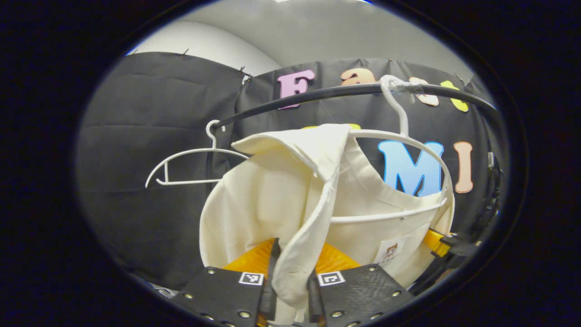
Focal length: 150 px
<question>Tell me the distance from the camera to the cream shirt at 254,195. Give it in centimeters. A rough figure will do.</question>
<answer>I'd estimate 13 cm.</answer>
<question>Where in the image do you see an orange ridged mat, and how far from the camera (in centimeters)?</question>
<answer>I can't tell, because I don't see any orange ridged mat.</answer>
